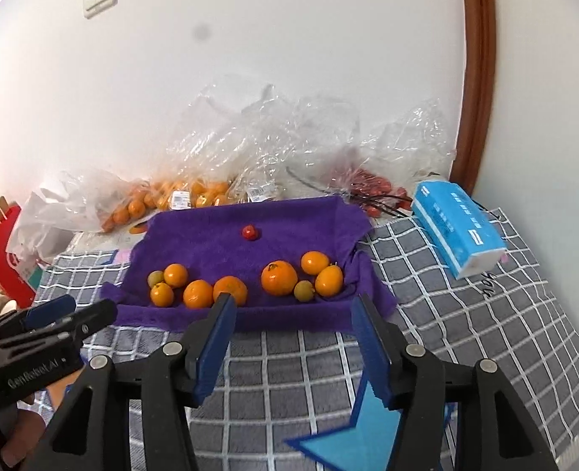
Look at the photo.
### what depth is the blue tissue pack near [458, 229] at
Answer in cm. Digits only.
29.6

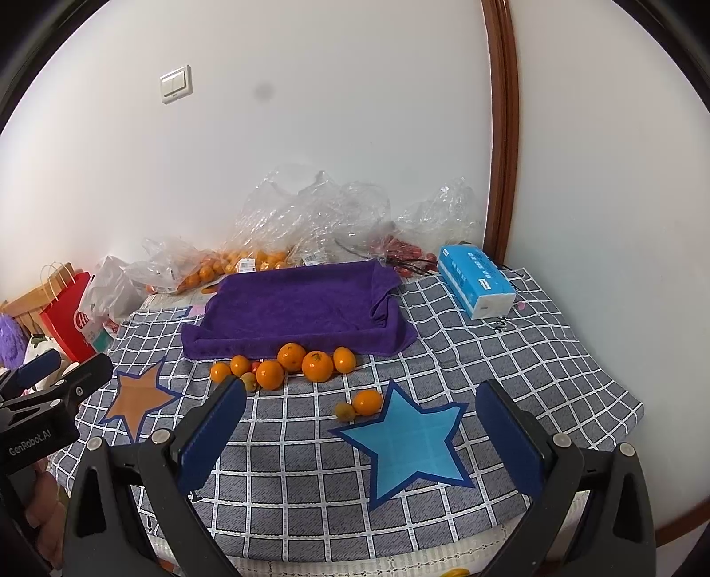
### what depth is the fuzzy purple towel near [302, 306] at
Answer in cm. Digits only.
50.1

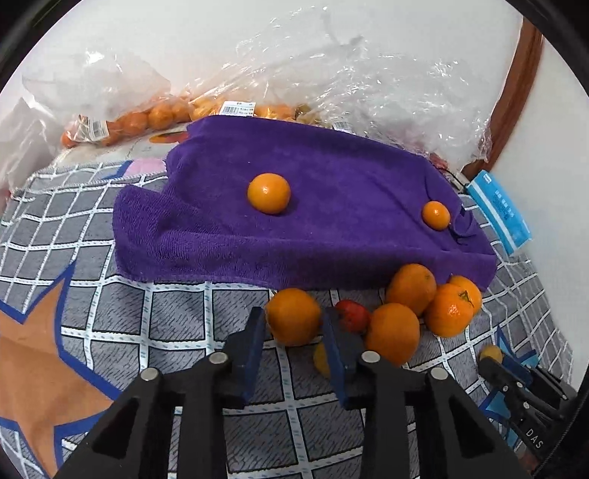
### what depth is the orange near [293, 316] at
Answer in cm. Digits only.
11.6

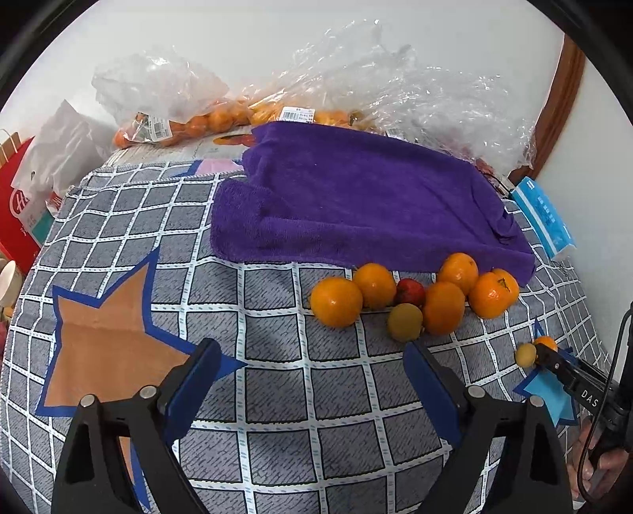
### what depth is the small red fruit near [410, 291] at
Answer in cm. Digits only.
17.0

